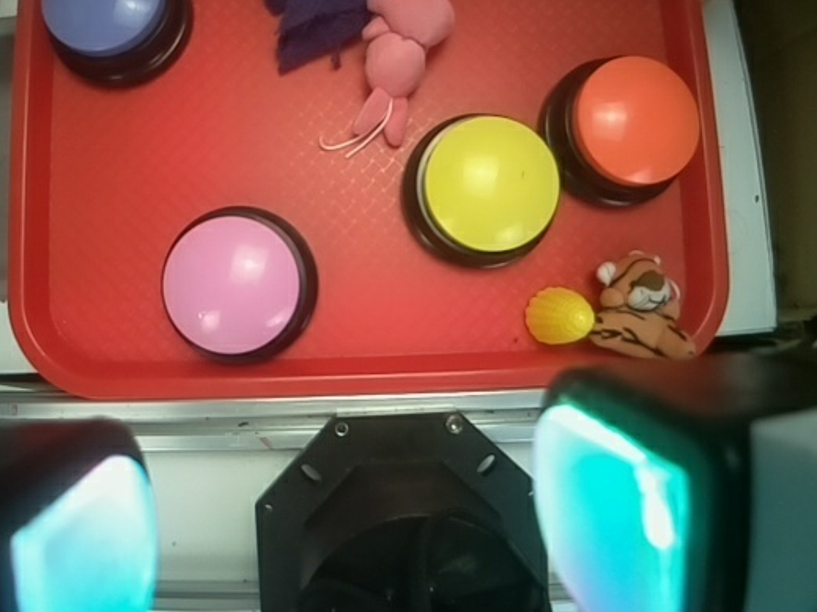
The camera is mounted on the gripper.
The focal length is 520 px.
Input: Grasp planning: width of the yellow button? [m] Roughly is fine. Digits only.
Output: 0.07
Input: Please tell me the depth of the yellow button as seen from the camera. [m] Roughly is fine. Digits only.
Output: 0.26
